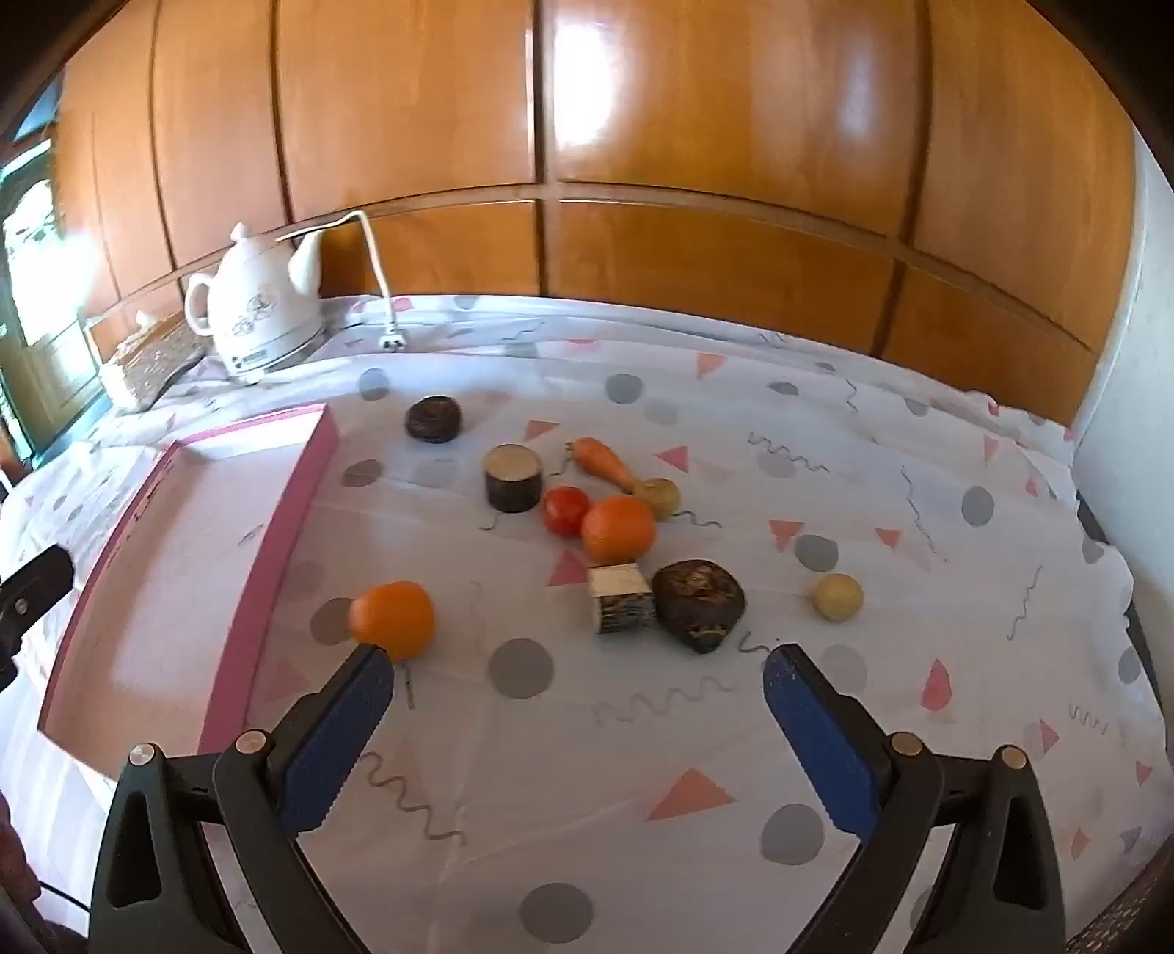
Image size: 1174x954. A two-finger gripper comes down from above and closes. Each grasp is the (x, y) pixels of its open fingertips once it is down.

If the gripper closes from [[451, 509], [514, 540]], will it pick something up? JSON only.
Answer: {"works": false, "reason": "misses"}

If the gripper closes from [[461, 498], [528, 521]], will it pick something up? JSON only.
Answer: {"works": false, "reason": "slips"}

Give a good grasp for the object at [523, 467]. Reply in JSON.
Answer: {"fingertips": [[470, 490], [558, 481]]}

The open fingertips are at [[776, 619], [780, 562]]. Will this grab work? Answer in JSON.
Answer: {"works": false, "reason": "misses"}

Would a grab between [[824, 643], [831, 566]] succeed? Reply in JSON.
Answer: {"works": true}

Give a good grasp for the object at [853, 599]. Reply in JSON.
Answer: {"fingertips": [[826, 566], [845, 645]]}

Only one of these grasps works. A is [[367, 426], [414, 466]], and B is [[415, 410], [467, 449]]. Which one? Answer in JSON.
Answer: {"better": "B", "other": "misses"}

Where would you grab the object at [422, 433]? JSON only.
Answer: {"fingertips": [[394, 439], [475, 421]]}

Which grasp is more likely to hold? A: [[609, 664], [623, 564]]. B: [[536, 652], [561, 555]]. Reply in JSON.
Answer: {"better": "A", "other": "misses"}

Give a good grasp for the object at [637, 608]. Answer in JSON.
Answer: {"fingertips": [[606, 667], [615, 560]]}

